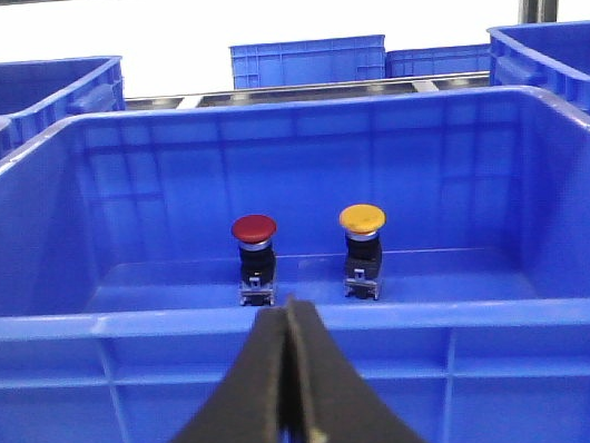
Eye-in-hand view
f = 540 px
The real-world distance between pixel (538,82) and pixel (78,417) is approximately 20.8 in.
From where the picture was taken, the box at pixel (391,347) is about 8.5 in away.
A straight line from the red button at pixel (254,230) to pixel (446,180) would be 7.3 in long.
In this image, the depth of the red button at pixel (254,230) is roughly 17.6 in.
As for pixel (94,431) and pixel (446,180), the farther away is pixel (446,180).
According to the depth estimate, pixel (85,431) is 9.5 in from the camera.
